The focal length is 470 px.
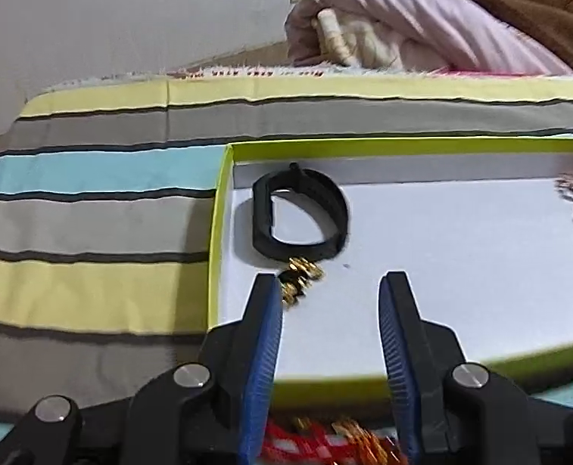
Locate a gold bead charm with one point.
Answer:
(299, 280)

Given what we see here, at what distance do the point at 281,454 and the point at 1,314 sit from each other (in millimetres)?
161

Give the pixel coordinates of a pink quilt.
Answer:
[411, 18]

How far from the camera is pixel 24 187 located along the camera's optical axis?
0.285 m

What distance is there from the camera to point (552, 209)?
27.5 centimetres

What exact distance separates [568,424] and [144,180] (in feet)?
0.904

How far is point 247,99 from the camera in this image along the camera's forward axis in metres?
0.360

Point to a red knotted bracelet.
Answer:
(347, 460)

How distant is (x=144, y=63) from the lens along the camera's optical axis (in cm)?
119.0

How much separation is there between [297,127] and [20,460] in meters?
0.303

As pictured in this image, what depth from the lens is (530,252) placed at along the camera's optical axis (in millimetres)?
251

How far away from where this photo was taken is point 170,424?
0.071 metres

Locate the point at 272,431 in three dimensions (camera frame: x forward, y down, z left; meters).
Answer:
(0.177, 0.081, 0.007)

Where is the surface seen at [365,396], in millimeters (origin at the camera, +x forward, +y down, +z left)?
(180, 68, -31)

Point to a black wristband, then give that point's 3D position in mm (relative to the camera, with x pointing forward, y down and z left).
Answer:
(301, 213), at (273, -11, -9)

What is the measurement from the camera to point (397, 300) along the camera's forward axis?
0.351 ft

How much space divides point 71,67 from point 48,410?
1.218m

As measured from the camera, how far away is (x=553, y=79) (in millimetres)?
402

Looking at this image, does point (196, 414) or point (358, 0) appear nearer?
point (196, 414)

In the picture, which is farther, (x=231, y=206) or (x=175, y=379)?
(x=231, y=206)

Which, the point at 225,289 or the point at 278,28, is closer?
the point at 225,289
